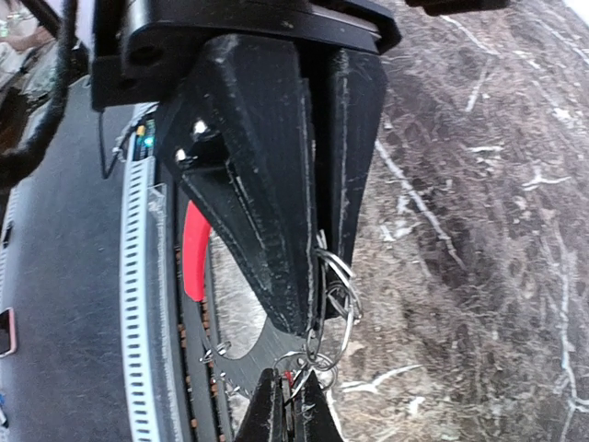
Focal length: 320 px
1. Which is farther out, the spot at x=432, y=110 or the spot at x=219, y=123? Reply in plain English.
The spot at x=432, y=110, it's more distant.
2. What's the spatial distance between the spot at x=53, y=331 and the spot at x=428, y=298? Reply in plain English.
About 46.9 centimeters, straight-line.
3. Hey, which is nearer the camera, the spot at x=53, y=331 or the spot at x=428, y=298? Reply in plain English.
The closer one is the spot at x=428, y=298.
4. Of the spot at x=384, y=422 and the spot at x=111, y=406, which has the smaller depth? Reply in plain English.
The spot at x=384, y=422 is nearer.
